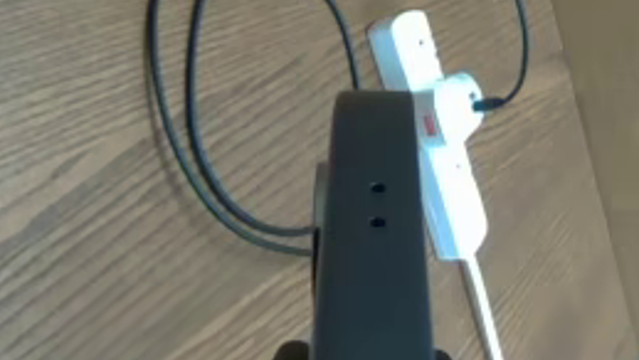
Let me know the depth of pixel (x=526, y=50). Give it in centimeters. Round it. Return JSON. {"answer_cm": 86}
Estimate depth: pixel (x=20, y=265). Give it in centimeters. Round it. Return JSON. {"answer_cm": 38}
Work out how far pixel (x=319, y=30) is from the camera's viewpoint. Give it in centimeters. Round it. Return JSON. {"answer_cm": 58}
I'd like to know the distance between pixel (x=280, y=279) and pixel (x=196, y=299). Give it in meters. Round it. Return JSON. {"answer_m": 0.07}
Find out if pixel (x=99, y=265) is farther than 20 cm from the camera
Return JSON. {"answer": true}
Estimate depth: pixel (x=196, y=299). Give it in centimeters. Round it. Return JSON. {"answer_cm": 47}
